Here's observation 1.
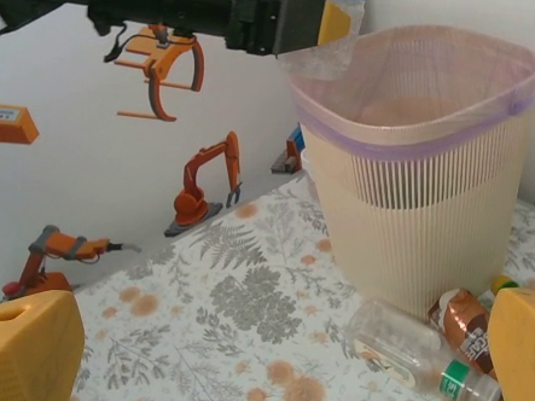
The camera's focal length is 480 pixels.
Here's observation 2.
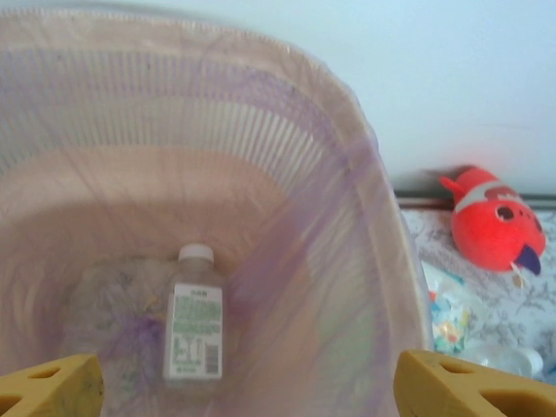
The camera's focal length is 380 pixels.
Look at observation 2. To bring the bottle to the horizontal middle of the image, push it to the right.
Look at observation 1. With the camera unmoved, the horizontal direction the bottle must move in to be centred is left.
